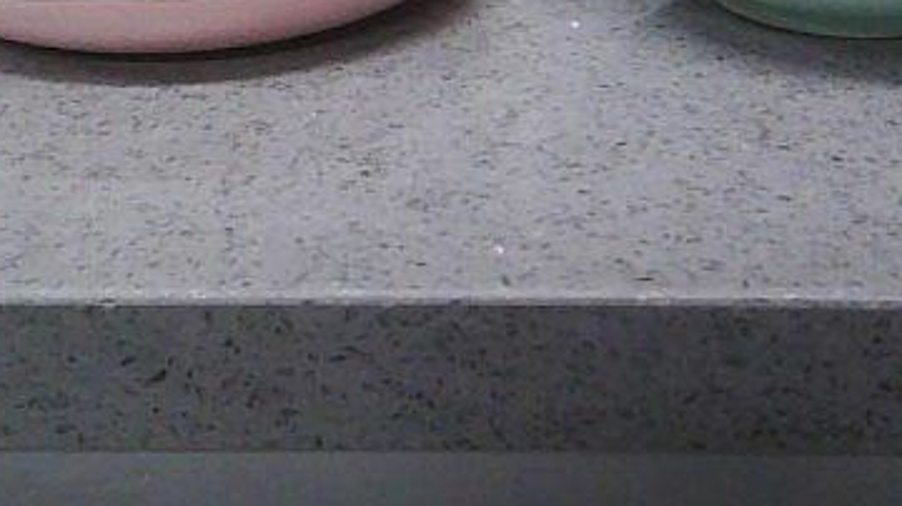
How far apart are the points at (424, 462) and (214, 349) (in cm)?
6.4
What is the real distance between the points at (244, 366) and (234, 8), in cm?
11.6
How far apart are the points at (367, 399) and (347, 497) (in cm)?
4.8
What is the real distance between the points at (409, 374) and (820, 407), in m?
0.087
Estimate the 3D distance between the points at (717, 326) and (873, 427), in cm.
4.3
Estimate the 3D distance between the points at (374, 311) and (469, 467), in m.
0.061
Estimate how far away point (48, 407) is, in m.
0.262
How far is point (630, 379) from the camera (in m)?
0.257
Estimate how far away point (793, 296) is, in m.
0.251
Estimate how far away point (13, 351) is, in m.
0.256
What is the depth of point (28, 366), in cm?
25.8
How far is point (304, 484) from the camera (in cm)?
29.3
